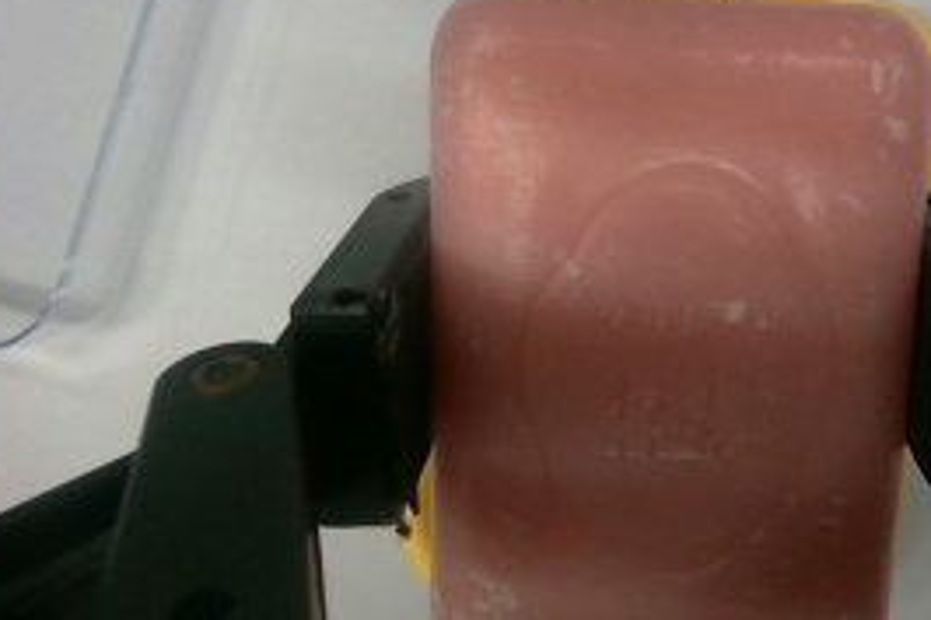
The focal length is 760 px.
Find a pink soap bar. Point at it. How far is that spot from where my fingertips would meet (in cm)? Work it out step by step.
Where the fingertips would meet: at (639, 243), depth ≈ 11.2 cm
Pink soap bar: at (680, 138), depth ≈ 6.7 cm
Ahead = object depth − fingertip depth = 6.7 − 11.2 = -4.5 cm
Right of the fingertips ≈ 0.0 cm
Down from the fingertips ≈ -1.2 cm
Distance = √(ahead² + right² + down²) = √((-4.5)² + 0.0² + (-1.2)²) = 4.7 cm
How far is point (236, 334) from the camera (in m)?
0.197
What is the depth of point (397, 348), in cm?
7.1
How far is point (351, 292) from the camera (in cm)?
7.0
